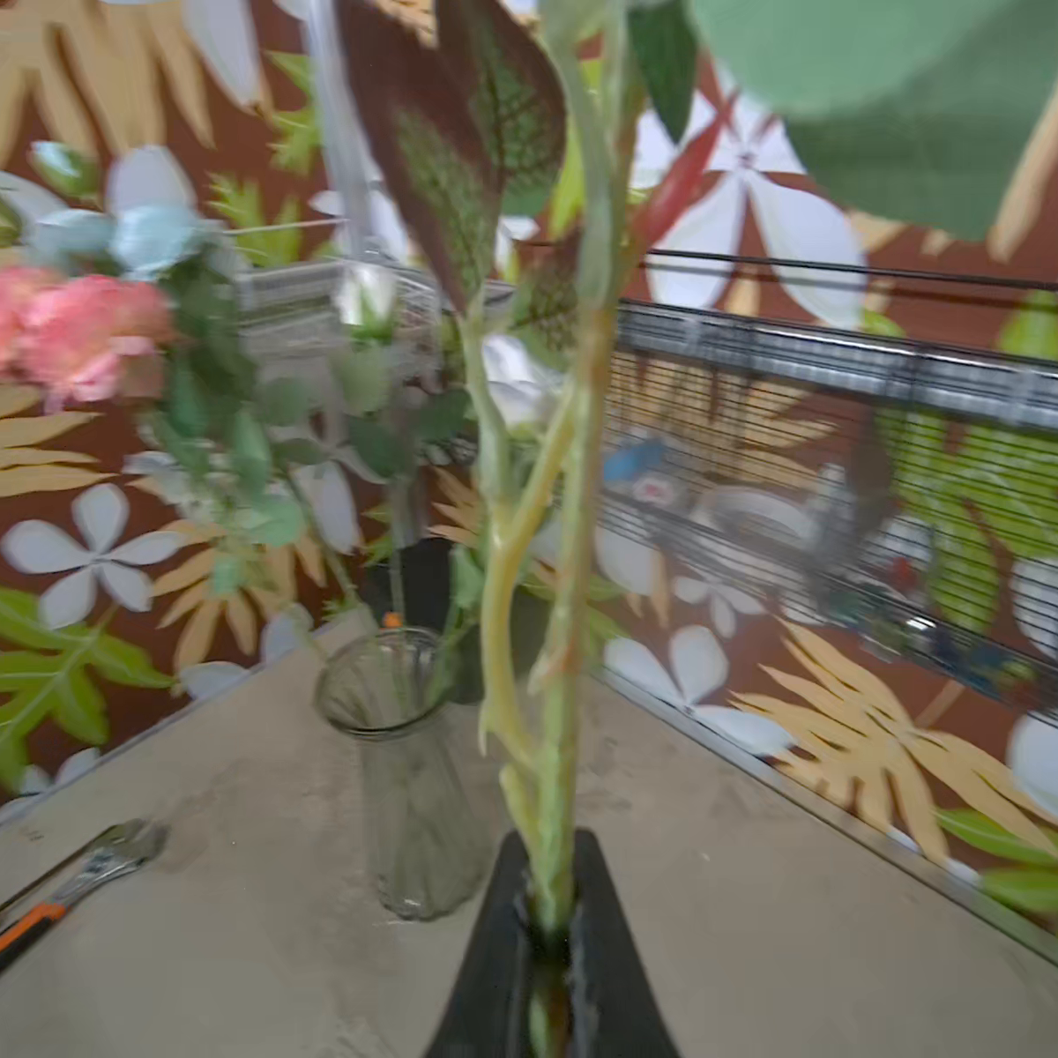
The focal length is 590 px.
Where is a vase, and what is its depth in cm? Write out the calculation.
Pixel: (427, 850)
Edges: (368, 638), (435, 917)
Size in pixels = sqrt((435 - 368)^2 + (917 - 638)^2) = 287 px
Actual size: about 22.7 cm
Distance = focal length * actual size / size in pixels = 590 * 22.7 / 287 = 46.7 cm
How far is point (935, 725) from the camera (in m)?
0.480
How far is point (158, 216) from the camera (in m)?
0.369
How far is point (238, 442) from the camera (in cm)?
35.1
